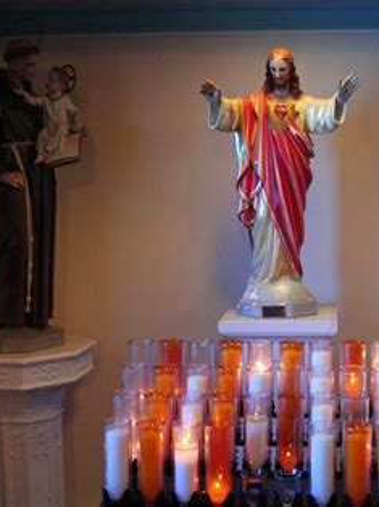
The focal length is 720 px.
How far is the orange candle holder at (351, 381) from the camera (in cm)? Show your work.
Edges: (353, 366), (353, 396)
Physical span ≈ 9.1 cm
Apparent span = 396 − 366 = 30 px
Depth = focal length × physical span ÷ apparent span = 720 × 9.1 ÷ 30 = 218.4 cm
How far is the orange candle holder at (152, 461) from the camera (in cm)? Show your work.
Edges: (151, 420), (151, 503)
Physical span ≈ 20.9 cm
Apparent span = 503 − 420 = 83 px
Depth = focal length × physical span ÷ apparent span = 720 × 20.9 ÷ 83 = 181.3 cm
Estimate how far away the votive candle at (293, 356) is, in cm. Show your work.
Edges: (291, 340), (291, 367)
Physical span ≈ 9.0 cm
Apparent span = 367 − 340 = 27 px
Depth = focal length × physical span ÷ apparent span = 720 × 9.0 ÷ 27 = 240.0 cm
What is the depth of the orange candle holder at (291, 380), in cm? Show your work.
Edges: (290, 367), (290, 395)
Physical span ≈ 8.7 cm
Apparent span = 395 − 367 = 28 px
Depth = focal length × physical span ÷ apparent span = 720 × 8.7 ÷ 28 = 223.7 cm
